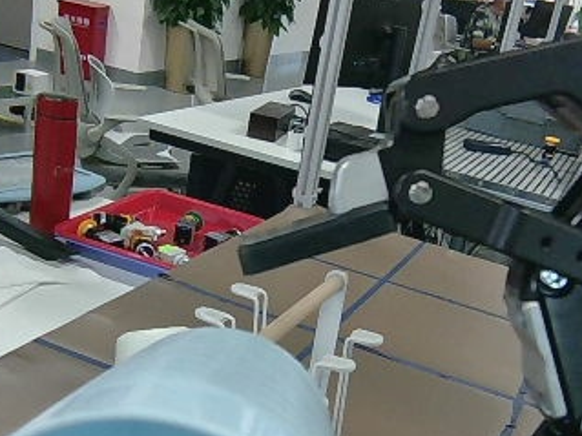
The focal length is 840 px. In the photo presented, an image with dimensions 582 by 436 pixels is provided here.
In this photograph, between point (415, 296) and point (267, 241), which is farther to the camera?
point (415, 296)

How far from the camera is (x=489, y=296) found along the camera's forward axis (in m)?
1.23

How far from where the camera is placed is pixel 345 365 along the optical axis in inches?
24.20

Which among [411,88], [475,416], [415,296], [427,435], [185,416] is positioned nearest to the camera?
[185,416]

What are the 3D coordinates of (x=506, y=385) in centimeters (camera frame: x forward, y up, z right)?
(96.4, -19.4, 24.9)

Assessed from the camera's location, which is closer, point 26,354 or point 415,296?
point 26,354

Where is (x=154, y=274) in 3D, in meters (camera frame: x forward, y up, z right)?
(1.236, -0.083, -0.200)

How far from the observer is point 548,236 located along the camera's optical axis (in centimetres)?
19.4

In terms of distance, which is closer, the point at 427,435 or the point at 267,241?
the point at 267,241

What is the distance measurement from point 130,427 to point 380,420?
674 mm

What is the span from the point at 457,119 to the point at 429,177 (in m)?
0.01

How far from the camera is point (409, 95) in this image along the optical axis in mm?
192

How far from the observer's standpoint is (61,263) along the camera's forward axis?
1258 millimetres

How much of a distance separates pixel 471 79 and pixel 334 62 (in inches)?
46.02

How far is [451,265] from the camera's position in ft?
4.36

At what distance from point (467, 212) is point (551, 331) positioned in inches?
1.42

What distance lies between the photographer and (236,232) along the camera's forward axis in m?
1.45

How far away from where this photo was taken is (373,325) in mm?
1062

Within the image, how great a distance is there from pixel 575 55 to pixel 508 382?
834 millimetres

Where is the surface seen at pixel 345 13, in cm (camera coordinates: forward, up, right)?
(131.1, 31.2, 8.4)

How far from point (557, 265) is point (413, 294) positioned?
1000 millimetres

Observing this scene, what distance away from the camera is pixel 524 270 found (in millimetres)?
201

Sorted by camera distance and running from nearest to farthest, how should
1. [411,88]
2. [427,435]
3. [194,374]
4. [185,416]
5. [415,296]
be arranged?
[185,416]
[194,374]
[411,88]
[427,435]
[415,296]
